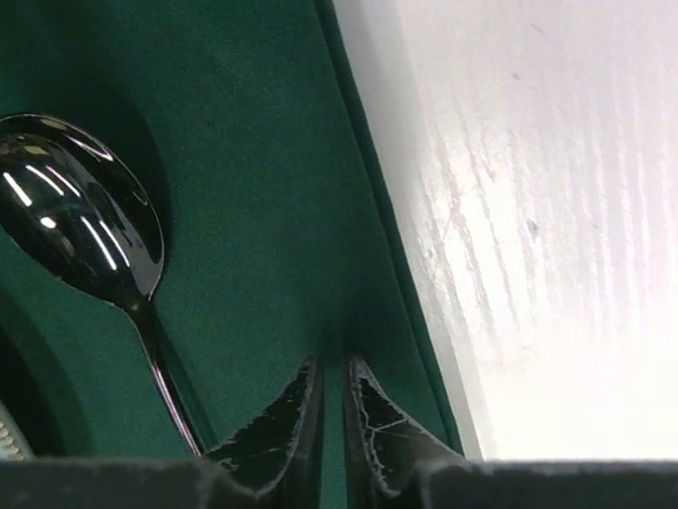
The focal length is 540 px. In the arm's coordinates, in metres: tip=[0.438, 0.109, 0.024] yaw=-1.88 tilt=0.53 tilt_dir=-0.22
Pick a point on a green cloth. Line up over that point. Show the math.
Green cloth: at (204, 82)
Where the gripper would land: (333, 344)
Offset right in the picture ≈ -0.029 m
Offset up in the picture ≈ 0.072 m
Picture right, in the arm's axes = (cos(yaw), sin(yaw)) = (cos(-1.88), sin(-1.88)) = (-0.304, -0.953)
Picture up, in the arm's axes = (-sin(yaw), cos(yaw)) = (0.953, -0.304)
Move = offset right × picture right + offset up × picture up = -0.029 × (-0.304, -0.953) + 0.072 × (0.953, -0.304) = (0.077, 0.006) m
Target = tip + move = (0.438, 0.109) + (0.077, 0.006) = (0.515, 0.115) m
Distance to move = √(0.077² + 0.006²) = 0.077 m
Already lined up (within 0.02 m)? 0.077 ≥ 0.02, so no
